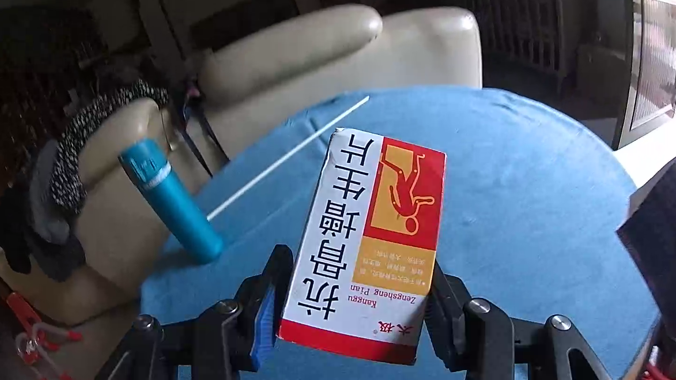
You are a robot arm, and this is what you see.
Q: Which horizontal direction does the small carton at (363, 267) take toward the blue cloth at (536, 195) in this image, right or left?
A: Right.
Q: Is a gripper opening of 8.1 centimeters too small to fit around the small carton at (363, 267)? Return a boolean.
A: False
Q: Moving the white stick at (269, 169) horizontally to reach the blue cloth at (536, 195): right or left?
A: Right.
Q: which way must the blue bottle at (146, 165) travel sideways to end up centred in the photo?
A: Right.
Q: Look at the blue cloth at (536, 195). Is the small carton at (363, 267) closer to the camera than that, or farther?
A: Closer.
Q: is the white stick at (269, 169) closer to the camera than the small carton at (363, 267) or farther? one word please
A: Farther.
